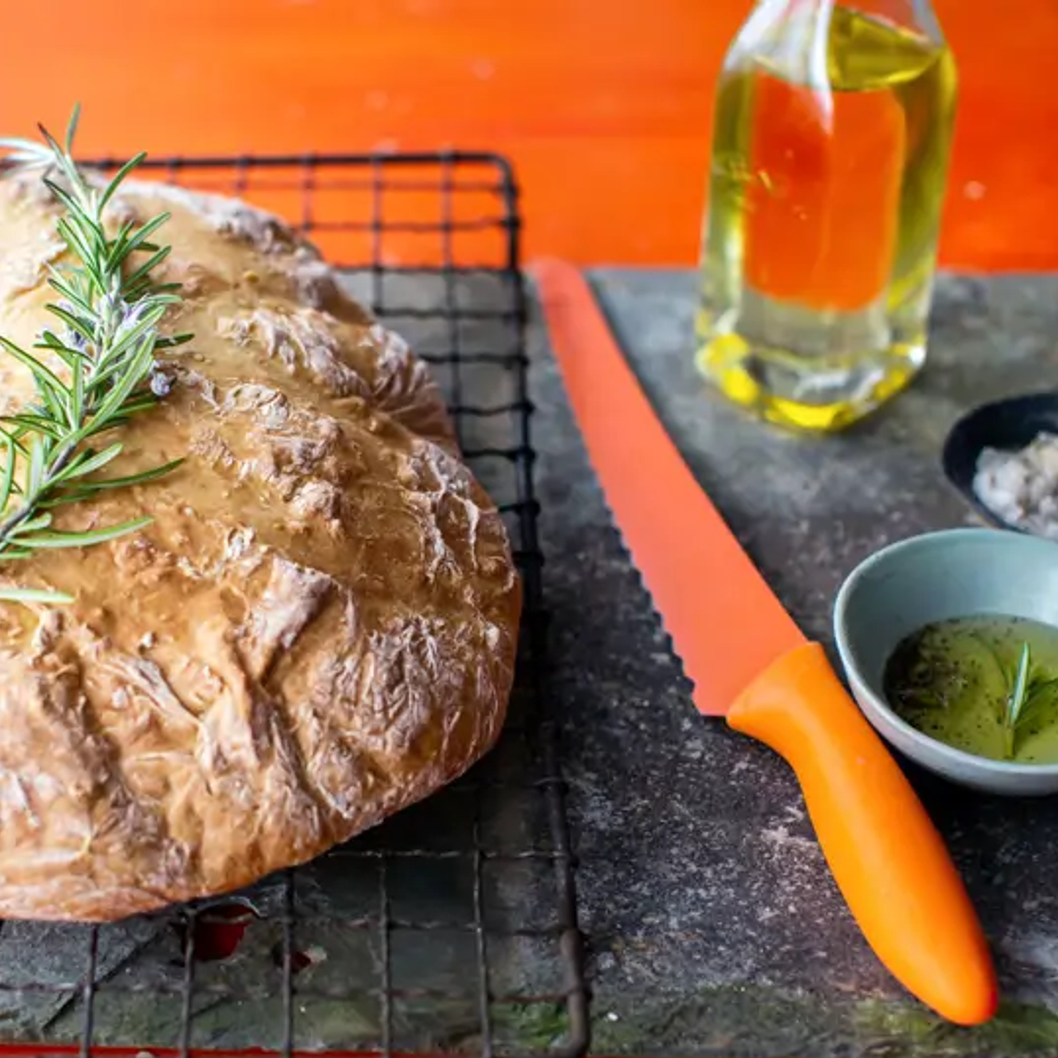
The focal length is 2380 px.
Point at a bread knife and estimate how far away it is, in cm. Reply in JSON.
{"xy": [771, 673], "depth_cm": 62.9}
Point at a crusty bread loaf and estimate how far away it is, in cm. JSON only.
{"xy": [170, 622], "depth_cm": 57.5}
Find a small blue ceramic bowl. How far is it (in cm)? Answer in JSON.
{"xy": [1011, 592], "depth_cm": 65.7}
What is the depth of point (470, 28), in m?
0.96
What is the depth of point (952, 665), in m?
0.64
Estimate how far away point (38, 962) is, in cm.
59.9
